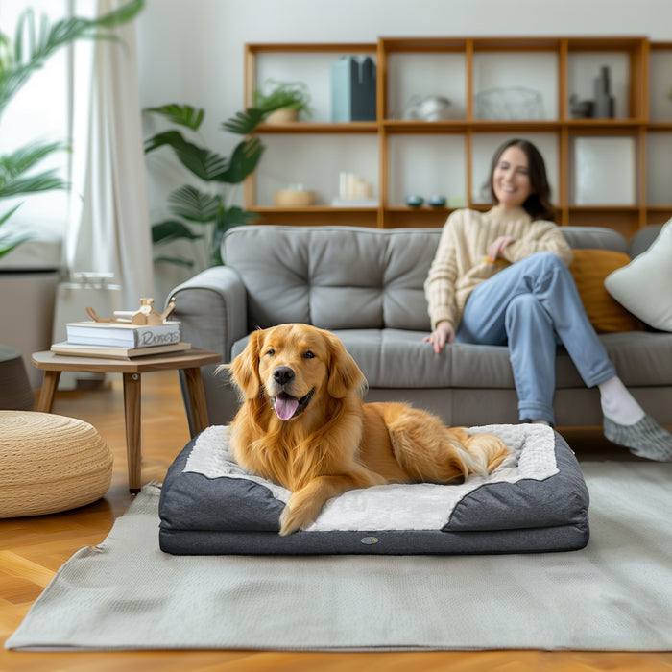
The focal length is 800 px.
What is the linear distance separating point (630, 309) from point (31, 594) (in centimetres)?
226

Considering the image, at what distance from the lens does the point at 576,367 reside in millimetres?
2654

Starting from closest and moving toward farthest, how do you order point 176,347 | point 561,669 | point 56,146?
1. point 561,669
2. point 176,347
3. point 56,146

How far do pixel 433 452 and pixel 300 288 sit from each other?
1372 millimetres

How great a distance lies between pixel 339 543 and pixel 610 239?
223 cm

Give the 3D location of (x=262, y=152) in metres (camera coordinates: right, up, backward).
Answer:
(-0.48, 1.19, -5.18)

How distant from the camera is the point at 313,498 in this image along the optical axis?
5.76ft

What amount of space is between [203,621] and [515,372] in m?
1.54

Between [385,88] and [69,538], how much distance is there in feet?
13.4

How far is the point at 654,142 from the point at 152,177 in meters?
3.35

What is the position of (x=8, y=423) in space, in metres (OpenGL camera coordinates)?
(-0.88, -0.24, -2.14)

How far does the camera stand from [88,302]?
416 centimetres

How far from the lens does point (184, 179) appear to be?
5.37m

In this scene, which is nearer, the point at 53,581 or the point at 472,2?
the point at 53,581

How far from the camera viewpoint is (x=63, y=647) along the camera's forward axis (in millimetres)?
1301

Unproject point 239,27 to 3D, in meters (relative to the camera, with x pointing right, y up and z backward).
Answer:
(-0.64, 2.05, -5.32)

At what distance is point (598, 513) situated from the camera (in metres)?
2.07

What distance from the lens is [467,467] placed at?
6.82ft

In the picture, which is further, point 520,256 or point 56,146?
point 56,146

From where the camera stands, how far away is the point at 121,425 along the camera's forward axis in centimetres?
323

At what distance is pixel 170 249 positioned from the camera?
17.7 feet

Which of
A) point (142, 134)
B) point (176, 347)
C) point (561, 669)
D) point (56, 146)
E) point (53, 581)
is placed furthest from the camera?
point (142, 134)

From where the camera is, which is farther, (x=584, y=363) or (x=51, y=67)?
(x=51, y=67)
